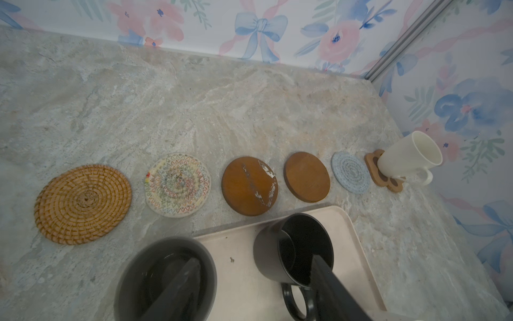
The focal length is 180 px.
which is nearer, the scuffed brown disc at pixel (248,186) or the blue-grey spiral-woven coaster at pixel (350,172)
The scuffed brown disc.
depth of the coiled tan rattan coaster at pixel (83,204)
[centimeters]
25.2 centimeters.
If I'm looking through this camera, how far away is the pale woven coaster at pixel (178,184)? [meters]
0.301 meters.
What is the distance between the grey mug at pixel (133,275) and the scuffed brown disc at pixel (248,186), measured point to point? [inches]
8.2 inches.
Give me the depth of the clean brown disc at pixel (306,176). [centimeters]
38.6 centimeters.
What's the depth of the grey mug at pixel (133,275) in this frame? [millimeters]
157 millimeters.
